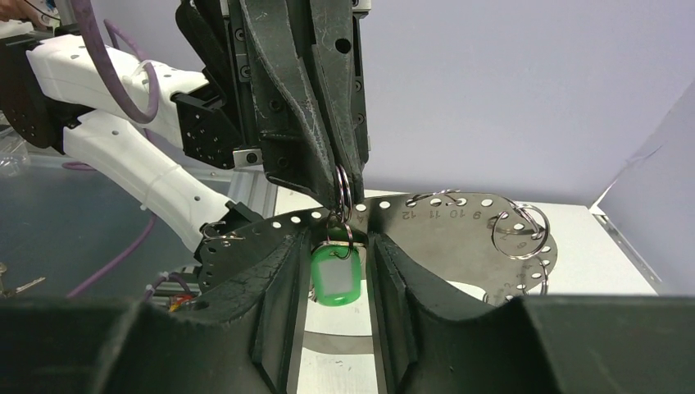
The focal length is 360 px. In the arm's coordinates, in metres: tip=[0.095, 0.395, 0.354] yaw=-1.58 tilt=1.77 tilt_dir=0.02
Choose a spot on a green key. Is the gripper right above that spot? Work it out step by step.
Green key: at (336, 272)
Where the gripper would land: (337, 240)
Gap right in the picture ≈ 0.000 m
Gap up in the picture ≈ -0.013 m
Picture right, in the arm's axes = (cos(yaw), sin(yaw)) = (cos(-1.58), sin(-1.58)) = (-0.009, -1.000)
Picture up, in the arm's axes = (-sin(yaw), cos(yaw)) = (1.000, -0.009)
Move = gap right * picture right + gap up * picture up = 0.000 * (-0.009, -1.000) + (-0.013) * (1.000, -0.009) = (-0.013, 0.000) m
Goal = tip + move = (0.095, 0.395) + (-0.013, 0.000) = (0.082, 0.395) m
Length of the move = sqrt((-0.013)^2 + 0.000^2) = 0.013 m
Lined up (within 0.02 m)? 0.013 < 0.02, so yes
